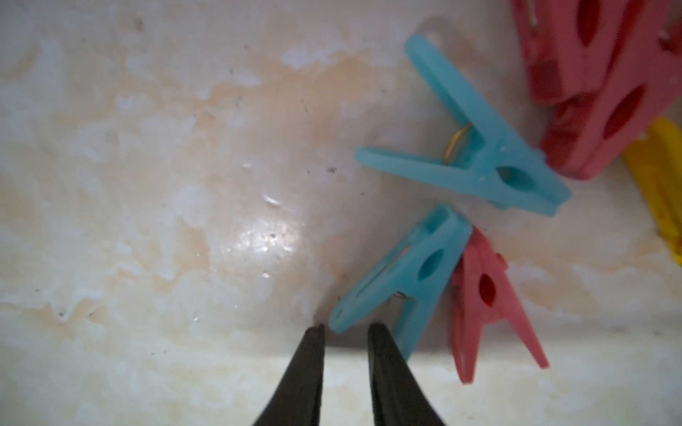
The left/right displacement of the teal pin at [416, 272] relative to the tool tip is 2 cm right.
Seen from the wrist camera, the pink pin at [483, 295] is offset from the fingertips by 4 cm right.
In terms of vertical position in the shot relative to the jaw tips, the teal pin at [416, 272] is further up.
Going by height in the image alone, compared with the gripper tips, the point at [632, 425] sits lower.
